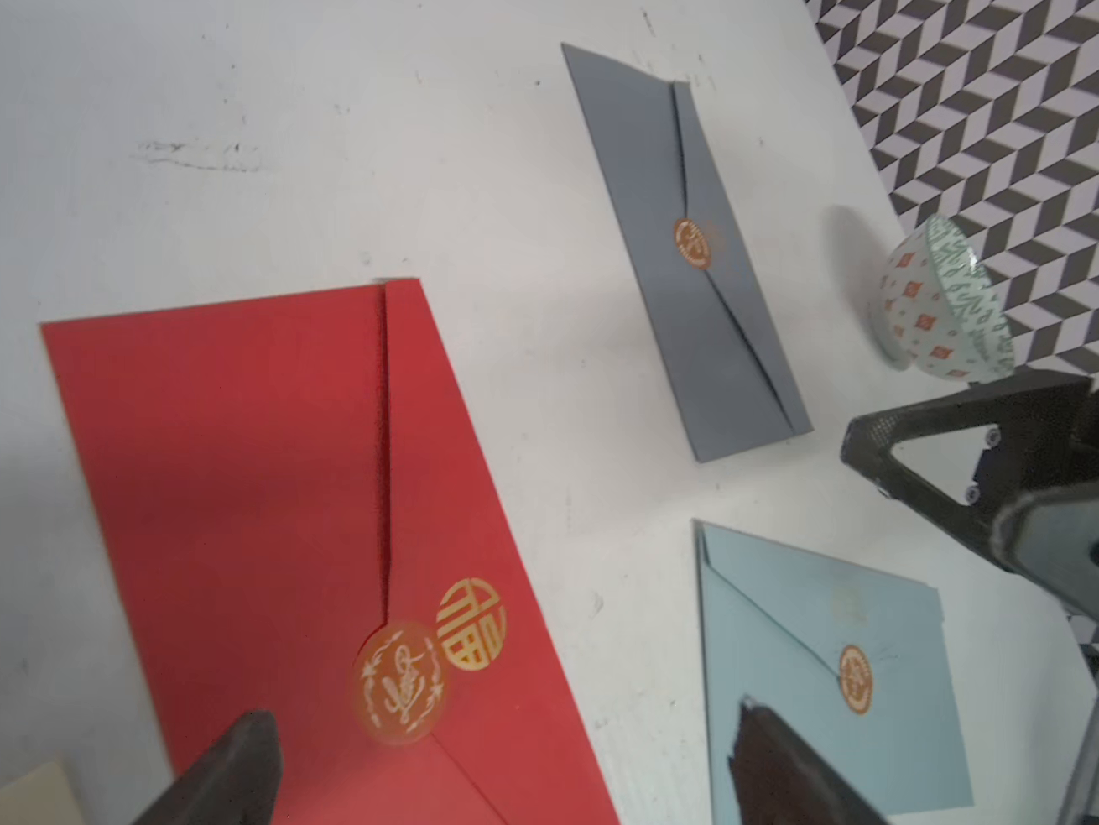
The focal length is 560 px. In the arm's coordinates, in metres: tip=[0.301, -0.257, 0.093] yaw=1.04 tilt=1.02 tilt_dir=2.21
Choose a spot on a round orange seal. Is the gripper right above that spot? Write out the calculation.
Round orange seal: pixel (399, 678)
Going straight down, the gripper lands at: (325, 704)
Offset right in the image ≈ 0.022 m
Offset up in the image ≈ 0.007 m
Image right, in the arm's axes = (cos(yaw), sin(yaw)) = (cos(1.04), sin(1.04)) = (0.506, 0.862)
Image up, in the arm's axes = (-sin(yaw), cos(yaw)) = (-0.862, 0.506)
Move = offset right · image right + offset up · image up = 0.022 · (0.506, 0.862) + 0.007 · (-0.862, 0.506) = (0.005, 0.023) m
Goal = tip + move = (0.301, -0.257) + (0.005, 0.023) = (0.306, -0.234) m
Distance to move = √(0.005² + 0.023²) = 0.024 m
Lined up (within 0.02 m)? 0.024 ≥ 0.02, so no
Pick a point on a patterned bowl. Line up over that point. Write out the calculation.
Patterned bowl: pixel (936, 315)
Going straight down, the gripper lands at: (325, 704)
Offset right in the image ≈ 0.361 m
Offset up in the image ≈ 0.209 m
Image right, in the arm's axes = (cos(yaw), sin(yaw)) = (cos(1.04), sin(1.04)) = (0.506, 0.862)
Image up, in the arm's axes = (-sin(yaw), cos(yaw)) = (-0.862, 0.506)
Move = offset right · image right + offset up · image up = 0.361 · (0.506, 0.862) + 0.209 · (-0.862, 0.506) = (0.003, 0.417) m
Goal = tip + move = (0.301, -0.257) + (0.003, 0.417) = (0.304, 0.160) m
Distance to move = √(0.003² + 0.417²) = 0.417 m
Lined up before moving (within 0.02 m)? 0.417 ≥ 0.02, so no
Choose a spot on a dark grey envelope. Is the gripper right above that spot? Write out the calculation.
Dark grey envelope: pixel (741, 405)
Going straight down, the gripper lands at: (325, 704)
Offset right in the image ≈ 0.209 m
Offset up in the image ≈ 0.132 m
Image right, in the arm's axes = (cos(yaw), sin(yaw)) = (cos(1.04), sin(1.04)) = (0.506, 0.862)
Image up, in the arm's axes = (-sin(yaw), cos(yaw)) = (-0.862, 0.506)
Move = offset right · image right + offset up · image up = 0.209 · (0.506, 0.862) + 0.132 · (-0.862, 0.506) = (-0.008, 0.247) m
Goal = tip + move = (0.301, -0.257) + (-0.008, 0.247) = (0.293, -0.010) m
Distance to move = √((-0.008)² + 0.247²) = 0.247 m
Lined up (within 0.02 m)? 0.247 ≥ 0.02, so no
